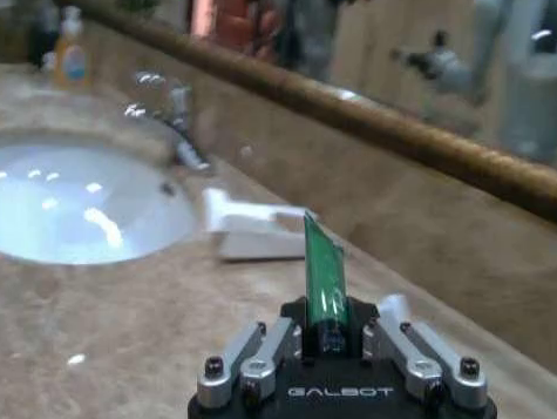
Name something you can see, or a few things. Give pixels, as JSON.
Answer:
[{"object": "green tube", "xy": [325, 275]}]

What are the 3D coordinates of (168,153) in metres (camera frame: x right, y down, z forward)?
(-0.224, -0.087, 0.791)

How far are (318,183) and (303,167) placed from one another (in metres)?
0.04

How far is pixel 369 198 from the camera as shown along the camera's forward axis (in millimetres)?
571

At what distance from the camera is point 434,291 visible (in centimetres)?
51.2

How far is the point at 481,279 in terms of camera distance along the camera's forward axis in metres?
0.47

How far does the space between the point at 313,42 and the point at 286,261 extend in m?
1.20

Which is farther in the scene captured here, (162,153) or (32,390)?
(162,153)

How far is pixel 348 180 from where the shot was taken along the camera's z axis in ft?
1.96

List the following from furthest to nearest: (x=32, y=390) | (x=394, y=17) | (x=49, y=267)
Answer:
(x=394, y=17)
(x=49, y=267)
(x=32, y=390)

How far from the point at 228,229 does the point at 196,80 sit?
1.443 ft

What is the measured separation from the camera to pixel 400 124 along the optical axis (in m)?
0.52

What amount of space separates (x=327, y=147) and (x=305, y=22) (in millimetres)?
1086

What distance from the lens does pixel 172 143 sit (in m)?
0.75

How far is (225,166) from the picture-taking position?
79.3 centimetres

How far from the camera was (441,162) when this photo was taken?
0.49 meters

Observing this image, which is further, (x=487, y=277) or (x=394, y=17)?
(x=394, y=17)

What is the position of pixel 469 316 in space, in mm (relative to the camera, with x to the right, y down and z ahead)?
(246, 103, 477)
